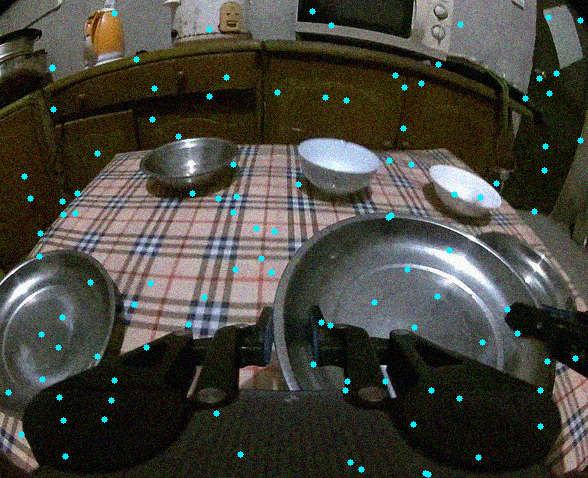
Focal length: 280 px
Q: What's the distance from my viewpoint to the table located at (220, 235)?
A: 13.1in
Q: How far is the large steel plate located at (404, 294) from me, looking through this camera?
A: 8.0in
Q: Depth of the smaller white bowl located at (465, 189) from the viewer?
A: 17.7in
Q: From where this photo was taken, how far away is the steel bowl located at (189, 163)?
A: 17.6in
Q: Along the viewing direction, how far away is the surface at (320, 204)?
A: 15.7in
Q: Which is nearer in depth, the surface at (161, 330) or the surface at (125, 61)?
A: the surface at (161, 330)
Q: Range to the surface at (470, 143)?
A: 26.3in
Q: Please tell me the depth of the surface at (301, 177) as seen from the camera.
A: 18.1in
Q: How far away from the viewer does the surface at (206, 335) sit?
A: 9.1in
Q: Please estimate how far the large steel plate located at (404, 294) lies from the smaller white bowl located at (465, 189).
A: 15.0in
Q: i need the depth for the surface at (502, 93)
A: 20.3in
